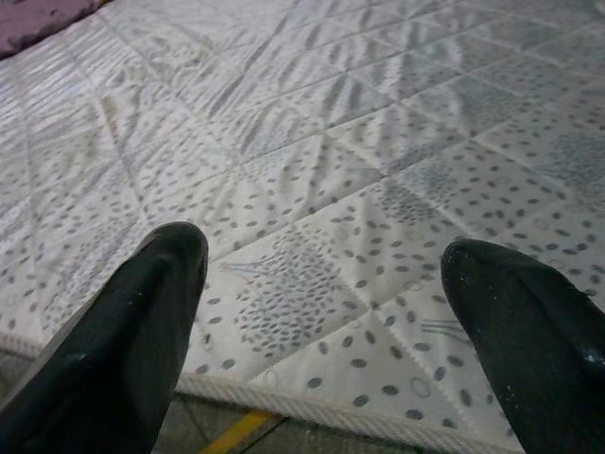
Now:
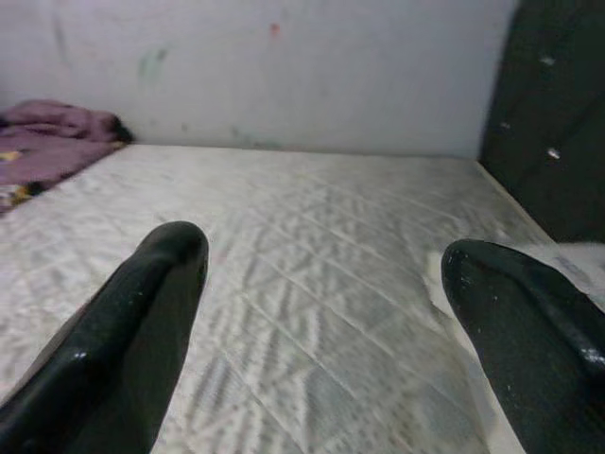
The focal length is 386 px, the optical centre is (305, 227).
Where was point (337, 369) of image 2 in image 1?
[491, 79]
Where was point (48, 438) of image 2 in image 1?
on the gripper
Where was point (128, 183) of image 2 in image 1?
out of view
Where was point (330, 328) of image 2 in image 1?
[474, 52]
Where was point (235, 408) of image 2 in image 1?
[374, 110]
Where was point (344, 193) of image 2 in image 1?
out of view
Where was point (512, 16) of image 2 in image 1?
out of view
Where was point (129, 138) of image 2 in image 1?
out of view
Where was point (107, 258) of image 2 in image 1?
[206, 26]
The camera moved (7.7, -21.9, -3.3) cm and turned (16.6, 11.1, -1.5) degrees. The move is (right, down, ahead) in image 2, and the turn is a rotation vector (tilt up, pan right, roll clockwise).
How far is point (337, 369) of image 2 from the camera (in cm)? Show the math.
In image 1: (491, 79)
Lens distortion: small
Corrected for the turn = (491, 79) rotated by (-16.6, -11.1, 1.5) degrees = (399, 207)
Disparity in y = 207 − 369 = -162 px
Pixels from centre = 207 − 227 = -20 px
Depth = (focal length × move down − pixels from centre × move ahead) ÷ disparity = (386 × (-21.9) − (-20) × (-3.3)) ÷ (-162) = (-8453.4 − 66) ÷ (-162) = -8519.4 ÷ (-162) = 52.6 cm
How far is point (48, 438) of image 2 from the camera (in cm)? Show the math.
In image 1: it moves with the camera, so can't triangulate
Estimated depth ≈ 5.1 cm
